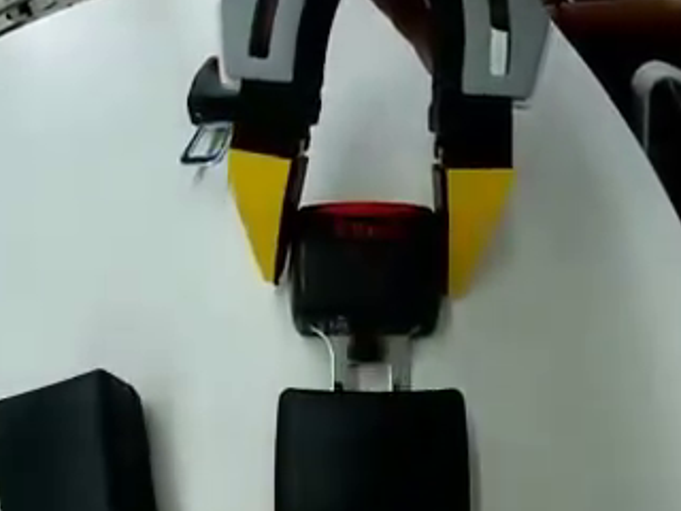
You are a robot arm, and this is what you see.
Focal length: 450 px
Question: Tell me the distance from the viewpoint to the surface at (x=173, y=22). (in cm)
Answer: 34.3 centimeters

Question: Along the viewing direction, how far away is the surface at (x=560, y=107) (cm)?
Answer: 24.3 centimeters

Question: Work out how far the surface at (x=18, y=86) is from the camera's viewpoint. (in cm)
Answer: 31.6 centimeters

